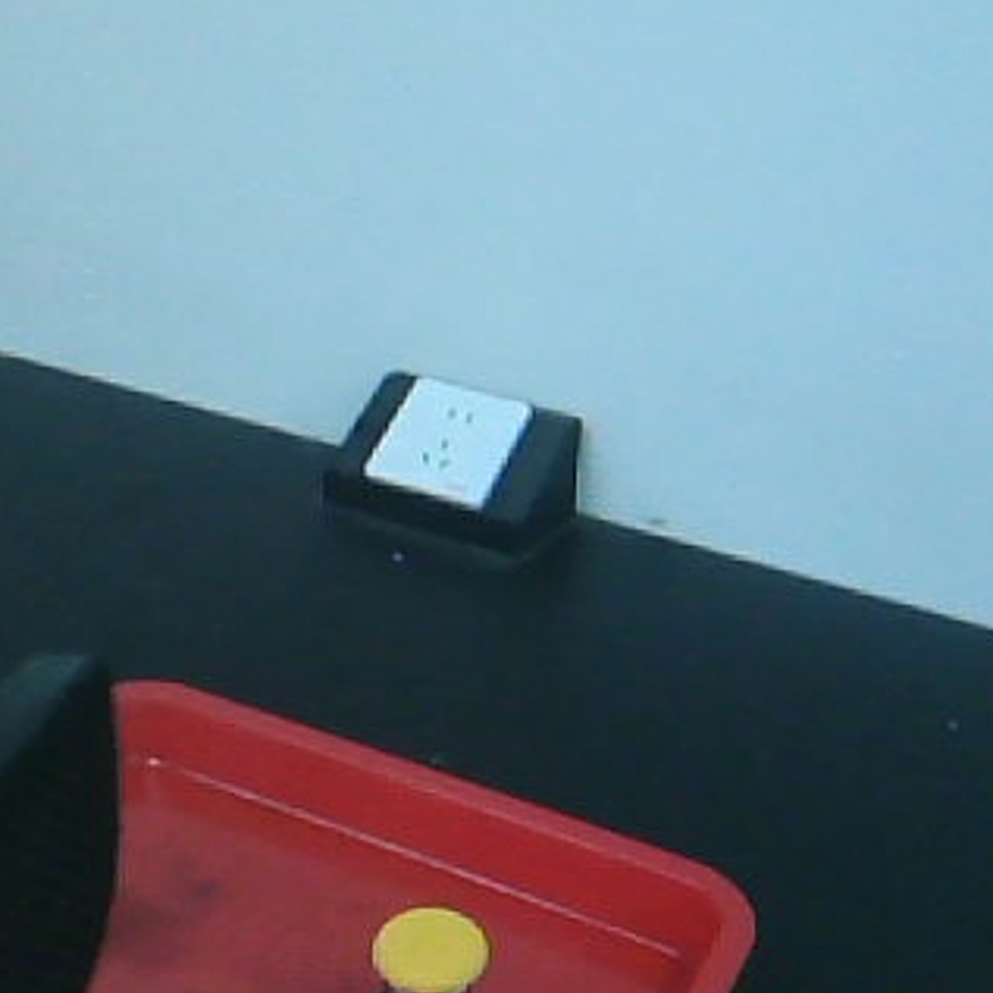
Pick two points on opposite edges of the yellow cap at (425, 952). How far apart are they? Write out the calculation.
Actual span ≈ 3.8 cm
Endpoints: (374, 952), (487, 952)
Span in pixels = 487 − 374 = 113 px
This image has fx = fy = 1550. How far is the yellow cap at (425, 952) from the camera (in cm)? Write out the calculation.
Distance from the camera = focal length × actual span / span in pixels = 1550 × 3.8 / 113 = 52.1 cm
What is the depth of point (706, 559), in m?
1.01
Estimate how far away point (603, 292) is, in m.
1.01
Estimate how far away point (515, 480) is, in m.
1.00
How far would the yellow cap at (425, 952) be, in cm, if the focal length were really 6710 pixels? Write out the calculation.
Distance from the camera = focal length × actual span / span in pixels = 6710 × 3.8 / 113 = 225.6 cm
